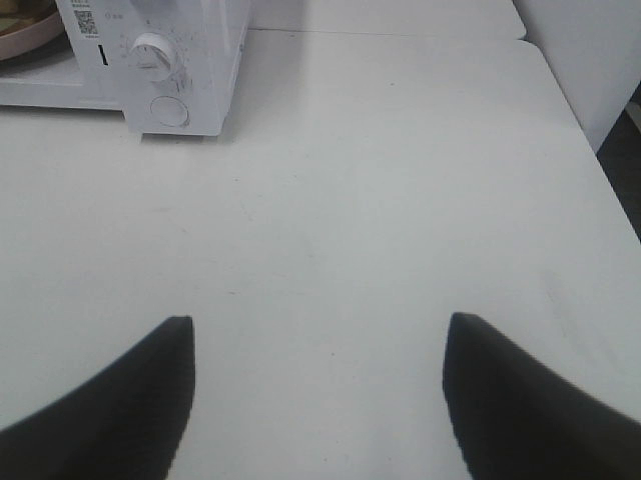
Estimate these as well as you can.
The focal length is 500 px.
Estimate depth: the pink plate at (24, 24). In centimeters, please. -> 50.8 cm
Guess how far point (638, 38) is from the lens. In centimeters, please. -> 48.8 cm
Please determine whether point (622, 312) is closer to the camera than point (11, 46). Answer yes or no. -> yes
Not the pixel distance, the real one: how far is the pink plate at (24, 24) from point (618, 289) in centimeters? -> 61.4 cm
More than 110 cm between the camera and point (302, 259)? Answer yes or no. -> no
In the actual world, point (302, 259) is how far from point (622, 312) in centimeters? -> 26.8 cm
